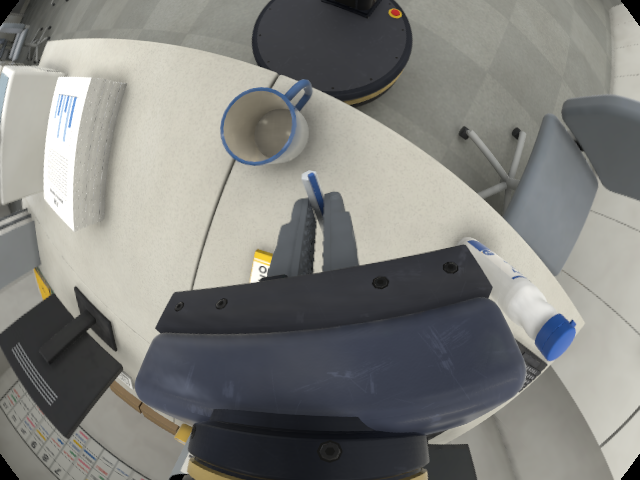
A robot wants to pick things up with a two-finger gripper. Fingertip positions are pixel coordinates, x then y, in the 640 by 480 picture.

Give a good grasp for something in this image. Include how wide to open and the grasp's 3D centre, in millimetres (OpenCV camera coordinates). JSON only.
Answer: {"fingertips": [[282, 101], [285, 166]], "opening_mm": 90, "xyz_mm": [-48, -139, 280]}

